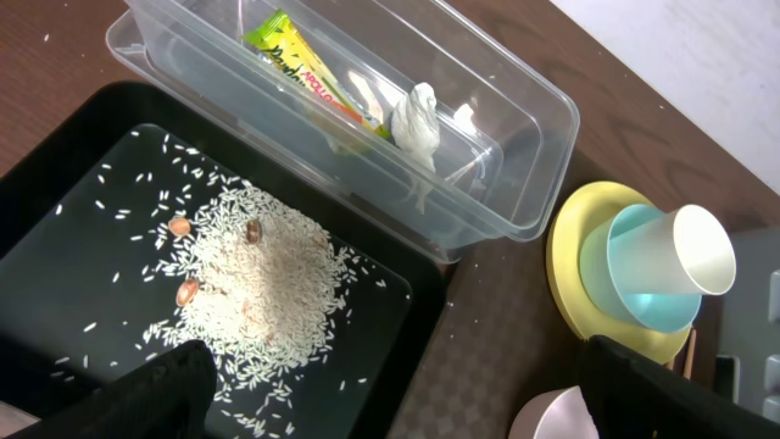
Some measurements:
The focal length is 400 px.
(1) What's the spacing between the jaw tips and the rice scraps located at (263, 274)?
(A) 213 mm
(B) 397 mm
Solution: A
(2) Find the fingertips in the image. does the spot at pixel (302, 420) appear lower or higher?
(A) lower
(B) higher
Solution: A
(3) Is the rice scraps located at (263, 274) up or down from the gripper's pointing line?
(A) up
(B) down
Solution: B
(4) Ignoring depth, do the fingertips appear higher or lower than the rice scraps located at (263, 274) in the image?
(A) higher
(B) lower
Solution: B
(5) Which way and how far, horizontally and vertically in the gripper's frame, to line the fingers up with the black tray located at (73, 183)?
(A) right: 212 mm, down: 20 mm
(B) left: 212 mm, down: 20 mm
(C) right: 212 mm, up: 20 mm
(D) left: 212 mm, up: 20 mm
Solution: B
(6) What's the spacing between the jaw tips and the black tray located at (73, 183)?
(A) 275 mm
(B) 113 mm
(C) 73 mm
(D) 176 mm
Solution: A
